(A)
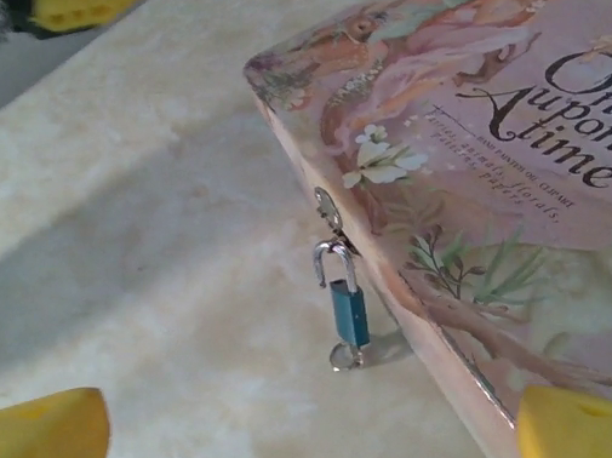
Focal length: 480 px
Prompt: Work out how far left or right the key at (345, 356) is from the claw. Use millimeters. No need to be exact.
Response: right by 17

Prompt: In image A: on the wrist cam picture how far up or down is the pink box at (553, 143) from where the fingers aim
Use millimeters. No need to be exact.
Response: up by 28

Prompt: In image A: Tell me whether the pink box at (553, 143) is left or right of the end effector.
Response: right

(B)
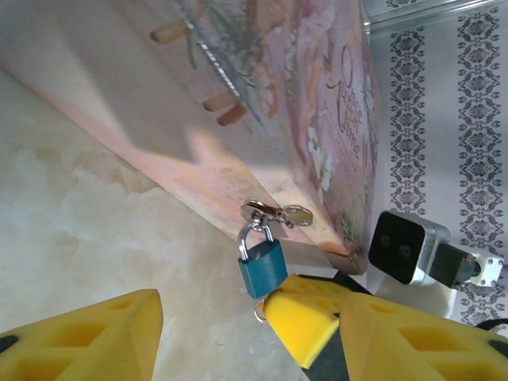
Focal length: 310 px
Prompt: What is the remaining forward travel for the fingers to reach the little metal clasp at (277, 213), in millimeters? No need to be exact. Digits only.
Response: 64

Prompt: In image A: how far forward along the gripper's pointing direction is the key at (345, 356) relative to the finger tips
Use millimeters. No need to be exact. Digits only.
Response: 114

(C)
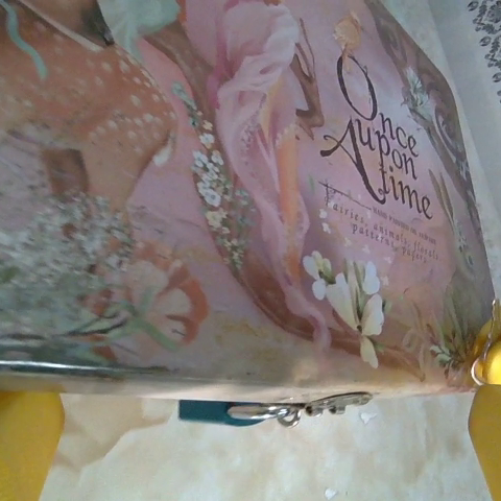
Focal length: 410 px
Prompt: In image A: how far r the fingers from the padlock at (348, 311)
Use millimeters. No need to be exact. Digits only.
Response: 118

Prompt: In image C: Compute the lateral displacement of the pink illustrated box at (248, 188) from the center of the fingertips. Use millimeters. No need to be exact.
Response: left by 4

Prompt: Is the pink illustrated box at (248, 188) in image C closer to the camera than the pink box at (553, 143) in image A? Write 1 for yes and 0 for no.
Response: 1

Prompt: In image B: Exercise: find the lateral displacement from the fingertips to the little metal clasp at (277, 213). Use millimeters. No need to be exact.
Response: right by 13

